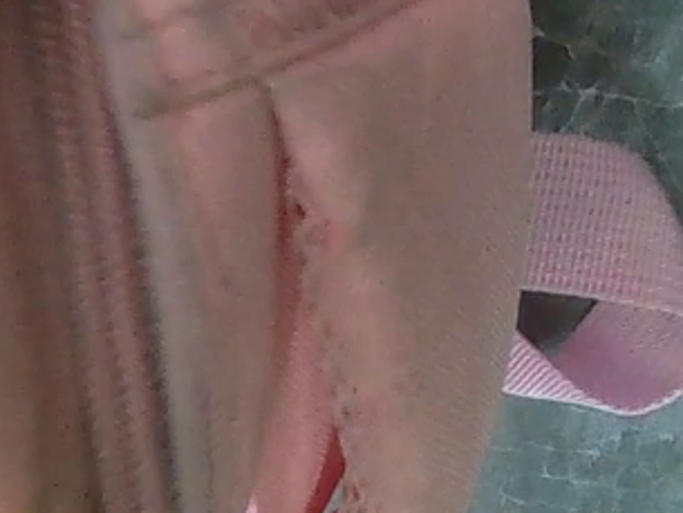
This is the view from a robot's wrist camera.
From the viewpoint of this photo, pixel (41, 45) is 85 mm away.
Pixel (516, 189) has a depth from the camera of 108 mm.
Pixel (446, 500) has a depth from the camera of 109 mm.
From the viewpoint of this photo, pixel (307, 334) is 102 mm away.
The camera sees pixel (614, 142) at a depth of 155 mm.
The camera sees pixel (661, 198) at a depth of 154 mm.
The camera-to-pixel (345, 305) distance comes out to 99 mm.
